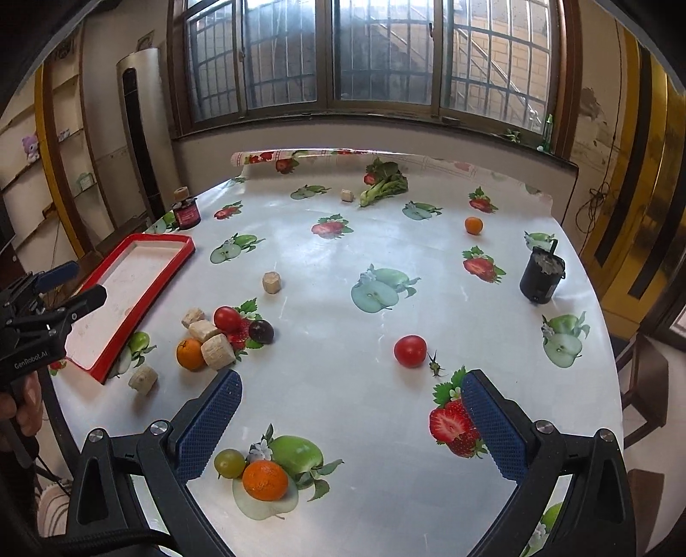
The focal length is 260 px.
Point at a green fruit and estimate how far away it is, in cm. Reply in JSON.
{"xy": [296, 455], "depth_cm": 19.7}
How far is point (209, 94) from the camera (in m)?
1.483
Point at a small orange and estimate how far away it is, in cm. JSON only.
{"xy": [265, 480], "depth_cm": 15.4}
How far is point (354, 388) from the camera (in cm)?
24.7
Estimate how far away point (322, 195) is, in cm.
57.8
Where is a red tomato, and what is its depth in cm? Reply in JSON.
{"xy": [410, 348], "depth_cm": 25.1}
